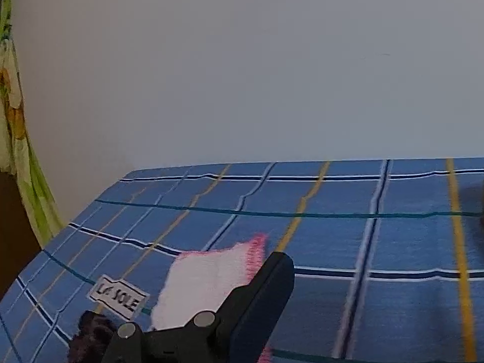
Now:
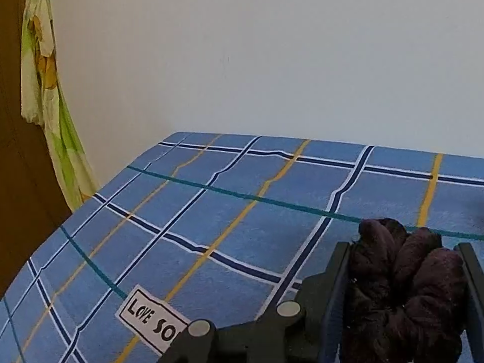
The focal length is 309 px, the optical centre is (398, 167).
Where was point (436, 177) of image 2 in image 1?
[321, 178]
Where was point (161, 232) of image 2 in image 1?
[121, 240]
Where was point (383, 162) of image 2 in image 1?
[283, 173]
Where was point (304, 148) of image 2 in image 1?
[227, 170]
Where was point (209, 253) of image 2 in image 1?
[154, 246]
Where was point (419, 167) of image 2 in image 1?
[310, 172]
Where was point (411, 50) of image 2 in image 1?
[295, 81]
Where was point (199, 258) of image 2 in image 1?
[147, 250]
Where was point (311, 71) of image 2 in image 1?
[226, 107]
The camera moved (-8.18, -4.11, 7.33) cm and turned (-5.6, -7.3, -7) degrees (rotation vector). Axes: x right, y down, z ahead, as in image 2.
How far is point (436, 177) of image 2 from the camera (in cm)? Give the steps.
Match in image 1: (321, 178)
Lens distortion: small
Corrected for the turn = (321, 178) rotated by (5.6, 7.3, 7) degrees = (363, 141)
Shift in x = 363 - 436 = -73 px
Pixels from centre = 363 - 398 = -35 px
Depth = (focal length * move right - pixels from centre * move ahead) / shift = (309 * (-8.18) - (-35) * 7.33) / (-73) = (-2527.62 - (-256.55)) / (-73) = -2271.07 / (-73) = 31.1 cm
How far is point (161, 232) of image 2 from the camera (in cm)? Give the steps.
Match in image 1: (121, 240)
Lens distortion: too large to triangulate
Depth ~ 23.1 cm
